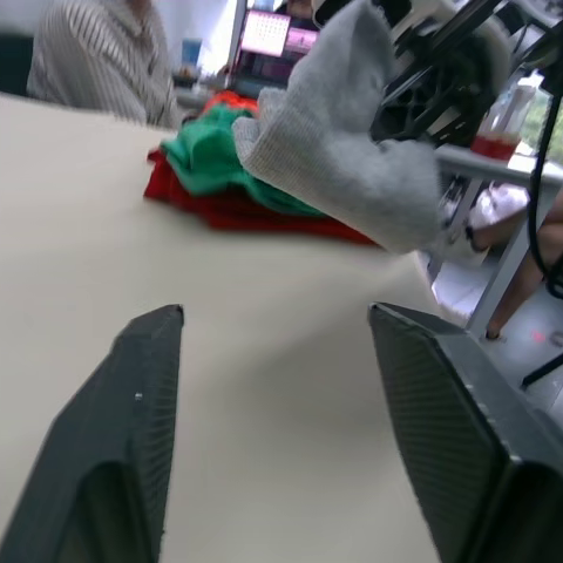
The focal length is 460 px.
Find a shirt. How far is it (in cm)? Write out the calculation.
Position in the image: (100, 59)
Edges: (34, 41), (170, 68)
Size in pixels = √((170 − 34)² + (68 − 41)²) = 139 px
Actual size ≈ 26.8 cm
Distance = focal length × actual size ÷ size in pixels = 460 × 26.8 ÷ 139 = 88.7 cm
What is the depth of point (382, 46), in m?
0.183
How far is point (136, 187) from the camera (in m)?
0.447
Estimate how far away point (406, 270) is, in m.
0.380
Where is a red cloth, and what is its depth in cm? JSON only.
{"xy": [230, 210], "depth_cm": 39.3}
